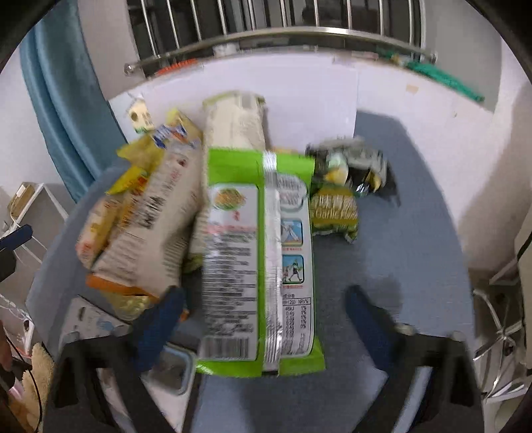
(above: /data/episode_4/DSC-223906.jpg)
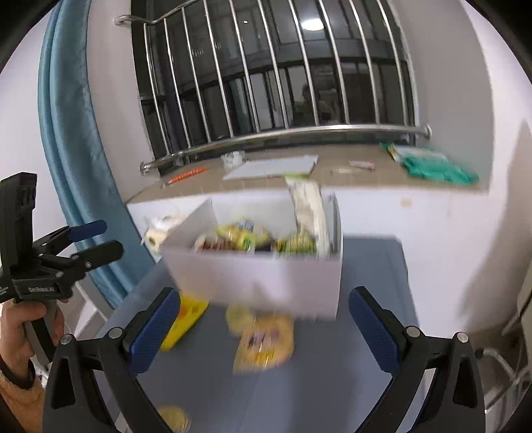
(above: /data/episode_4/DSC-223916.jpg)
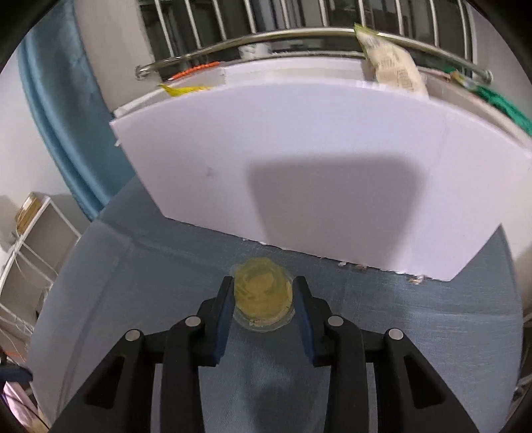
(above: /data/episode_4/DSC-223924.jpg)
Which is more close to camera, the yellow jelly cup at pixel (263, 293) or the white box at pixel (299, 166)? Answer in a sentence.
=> Between the white box at pixel (299, 166) and the yellow jelly cup at pixel (263, 293), the nearer to the camera turns out to be the white box.
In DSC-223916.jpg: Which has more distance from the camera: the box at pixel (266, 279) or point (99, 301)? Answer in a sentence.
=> Comparing how far point (99, 301) and the box at pixel (266, 279) are from the camera, the farther is point (99, 301).
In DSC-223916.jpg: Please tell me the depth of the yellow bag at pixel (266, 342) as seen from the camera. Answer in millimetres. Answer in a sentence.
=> Seen from the camera, the yellow bag at pixel (266, 342) lies at a depth of 240 millimeters.
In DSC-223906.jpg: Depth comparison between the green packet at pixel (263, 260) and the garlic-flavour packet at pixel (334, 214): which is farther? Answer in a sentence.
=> Between the green packet at pixel (263, 260) and the garlic-flavour packet at pixel (334, 214), the one lying at greater depth is the garlic-flavour packet.
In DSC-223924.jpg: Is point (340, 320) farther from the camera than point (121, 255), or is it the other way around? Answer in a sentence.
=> Of point (340, 320) and point (121, 255), the one sitting further away is point (121, 255).
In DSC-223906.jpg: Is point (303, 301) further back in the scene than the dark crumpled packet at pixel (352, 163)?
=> No.
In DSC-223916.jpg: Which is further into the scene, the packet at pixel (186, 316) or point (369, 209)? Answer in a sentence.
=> Between the packet at pixel (186, 316) and point (369, 209), the one lying at greater depth is point (369, 209).
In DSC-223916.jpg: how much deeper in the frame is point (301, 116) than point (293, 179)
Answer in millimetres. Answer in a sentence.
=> Measured from the camera, point (301, 116) sits behind point (293, 179) by 397 millimeters.
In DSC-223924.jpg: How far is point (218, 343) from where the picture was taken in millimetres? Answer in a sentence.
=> The estimated depth of point (218, 343) from the camera is 68 millimeters.
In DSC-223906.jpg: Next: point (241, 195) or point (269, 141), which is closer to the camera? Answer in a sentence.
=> Of the two, point (241, 195) and point (269, 141), the one nearest the camera is point (241, 195).
